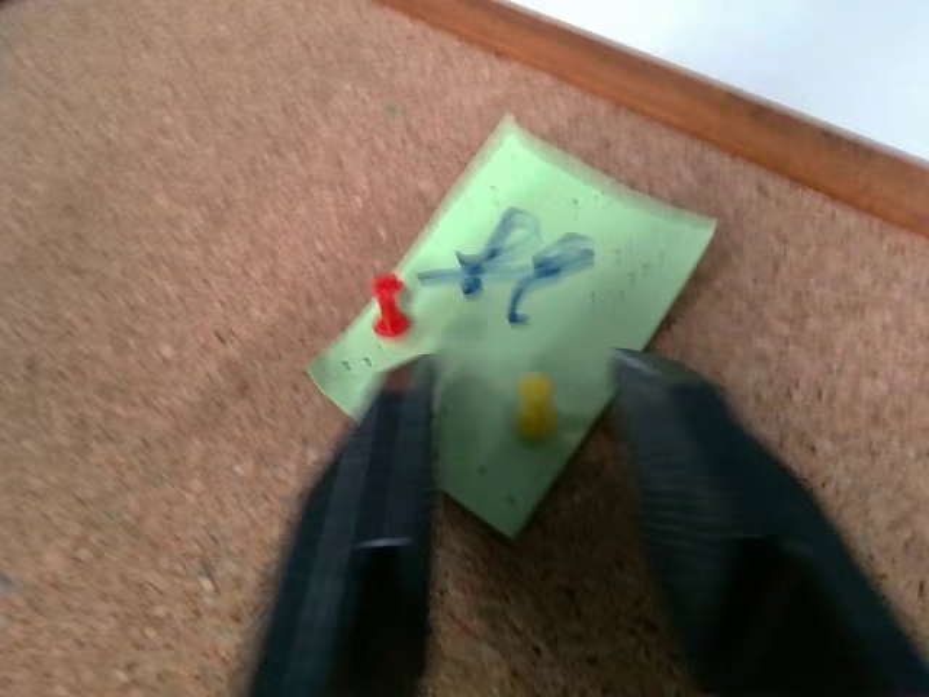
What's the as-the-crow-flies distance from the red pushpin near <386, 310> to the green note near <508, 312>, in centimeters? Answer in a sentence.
The distance separating the red pushpin near <386, 310> and the green note near <508, 312> is roughly 2.4cm.
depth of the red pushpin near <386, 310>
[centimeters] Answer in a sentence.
The red pushpin near <386, 310> is at a depth of 11.1cm.
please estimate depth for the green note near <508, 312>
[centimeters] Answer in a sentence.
Along the camera's viewing axis, the green note near <508, 312> is 11.5cm out.
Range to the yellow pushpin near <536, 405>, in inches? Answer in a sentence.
The yellow pushpin near <536, 405> appears at a camera distance of 4.1in.
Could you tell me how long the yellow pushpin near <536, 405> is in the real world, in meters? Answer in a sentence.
The span of the yellow pushpin near <536, 405> along its longest direction is 0.013m.
